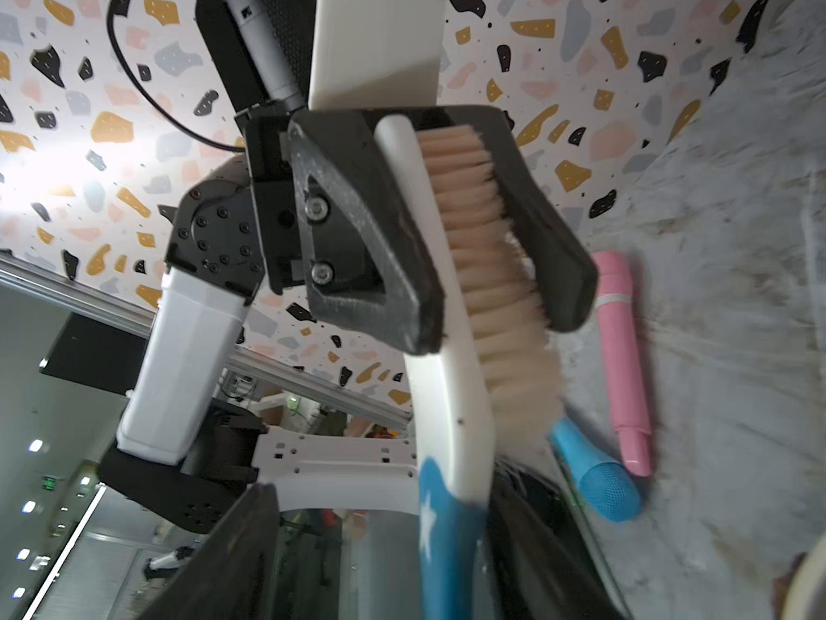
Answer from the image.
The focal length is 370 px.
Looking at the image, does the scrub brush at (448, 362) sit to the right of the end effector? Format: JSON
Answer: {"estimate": true}
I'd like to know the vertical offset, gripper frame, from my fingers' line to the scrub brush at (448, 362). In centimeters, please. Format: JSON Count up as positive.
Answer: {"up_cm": 4.3}
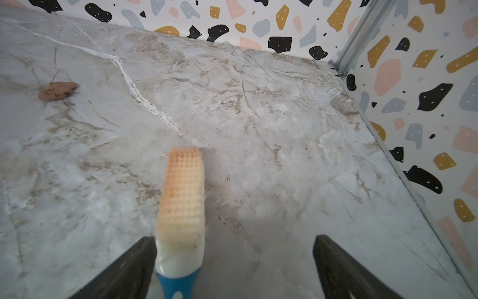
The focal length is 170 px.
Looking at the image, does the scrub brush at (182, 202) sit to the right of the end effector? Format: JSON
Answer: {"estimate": false}
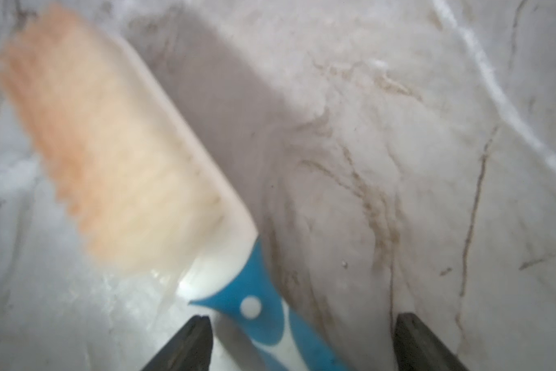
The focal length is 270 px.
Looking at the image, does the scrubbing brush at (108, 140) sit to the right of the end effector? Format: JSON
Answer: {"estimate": false}
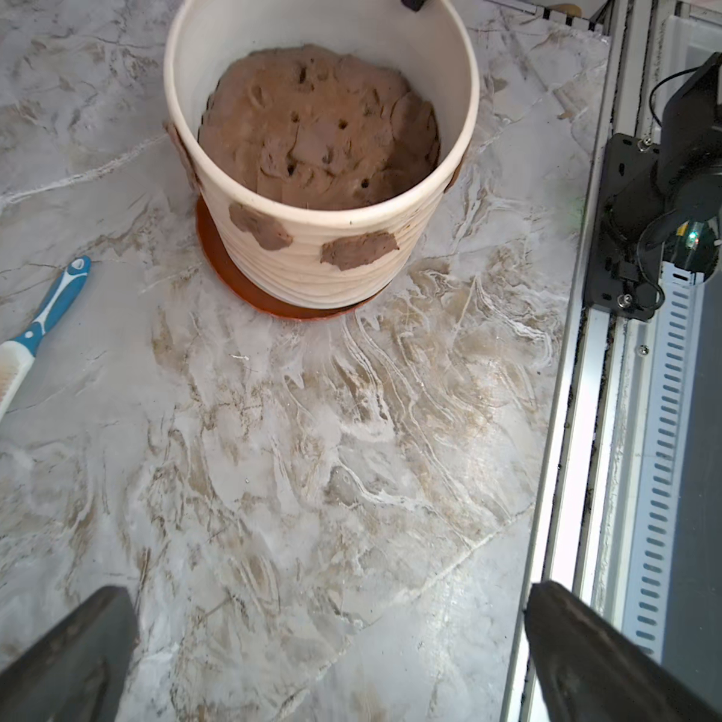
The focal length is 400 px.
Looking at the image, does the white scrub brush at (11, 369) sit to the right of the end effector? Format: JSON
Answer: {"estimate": false}
